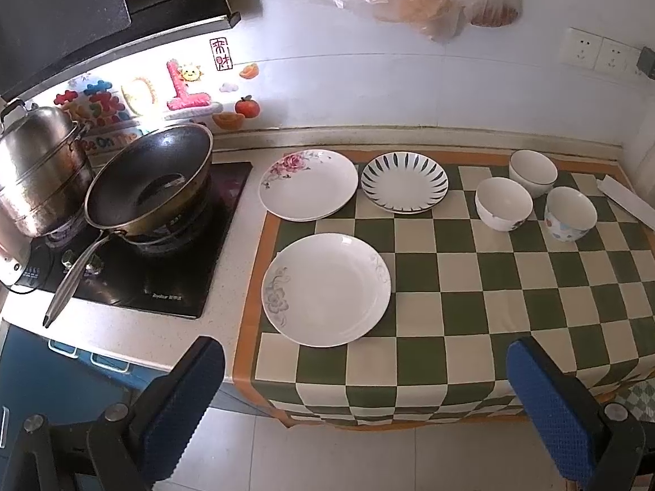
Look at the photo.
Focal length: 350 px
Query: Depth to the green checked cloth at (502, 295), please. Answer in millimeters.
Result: It's about 562 mm away.
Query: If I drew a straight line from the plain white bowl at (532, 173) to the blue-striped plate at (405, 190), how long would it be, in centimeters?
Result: 29.5 cm or so.
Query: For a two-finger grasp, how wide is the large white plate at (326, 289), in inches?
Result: It's about 8.5 in across.
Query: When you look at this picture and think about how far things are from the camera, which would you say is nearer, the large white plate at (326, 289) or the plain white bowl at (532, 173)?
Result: The large white plate is closer to the camera.
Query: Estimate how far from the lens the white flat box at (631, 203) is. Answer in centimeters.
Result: It's 66.1 cm away.
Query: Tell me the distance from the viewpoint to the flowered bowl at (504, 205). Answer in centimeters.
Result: 66.1 cm from the camera.
